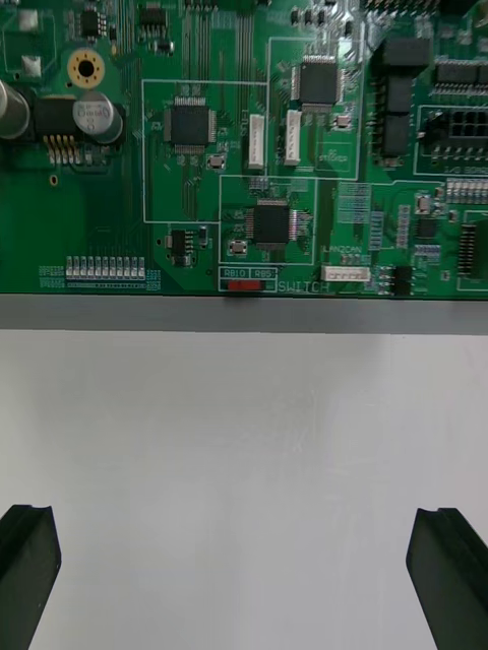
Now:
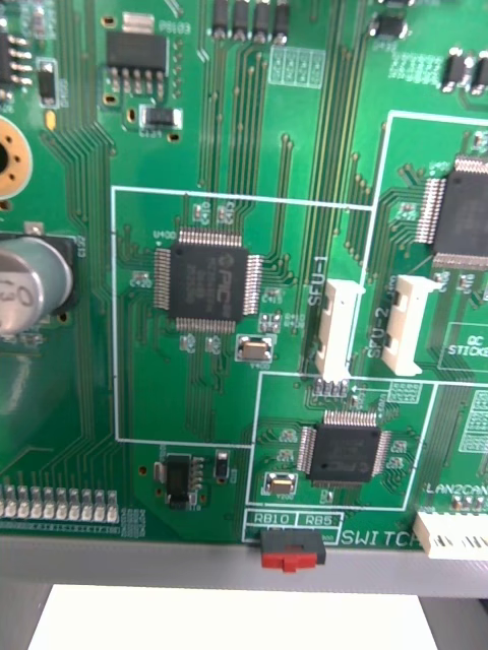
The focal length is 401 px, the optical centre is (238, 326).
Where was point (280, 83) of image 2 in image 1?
[217, 28]
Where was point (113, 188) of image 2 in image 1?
[142, 80]
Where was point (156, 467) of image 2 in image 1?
[166, 239]
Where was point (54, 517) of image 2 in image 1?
[108, 277]
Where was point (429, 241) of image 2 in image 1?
[298, 97]
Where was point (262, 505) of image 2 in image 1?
[228, 263]
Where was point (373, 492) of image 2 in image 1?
[292, 252]
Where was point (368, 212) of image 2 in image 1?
[265, 85]
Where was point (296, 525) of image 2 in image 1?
[250, 278]
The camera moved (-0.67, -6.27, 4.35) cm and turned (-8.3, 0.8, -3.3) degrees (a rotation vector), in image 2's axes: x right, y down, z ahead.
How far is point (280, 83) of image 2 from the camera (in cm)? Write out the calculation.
In image 1: (217, 28)
Lens distortion: small
Corrected for the turn = (217, 28) rotated by (8.3, -0.8, 3.3) degrees = (230, -75)
Shift in y = -75 - 83 = -158 px
Pixels from centre = -75 - 326 = -401 px
Depth = (focal length * move down - pixels from centre * move ahead) / shift = (401 * (-6.27) - (-401) * 4.35) / (-158) = (-2514.27 - (-1744.35)) / (-158) = -769.92 / (-158) = 4.9 cm
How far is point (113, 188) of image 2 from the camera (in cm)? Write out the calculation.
In image 1: (142, 80)
Lens distortion: small
Corrected for the turn = (142, 80) rotated by (8.3, -0.8, 3.3) degrees = (143, -16)
Shift in y = -16 - 188 = -204 px
Pixels from centre = -16 - 326 = -342 px
Depth = (focal length * move down - pixels from centre * move ahead) / shift = (401 * (-6.27) - (-342) * 4.35) / (-204) = (-2514.27 - (-1487.7)) / (-204) = -1026.57 / (-204) = 5.0 cm
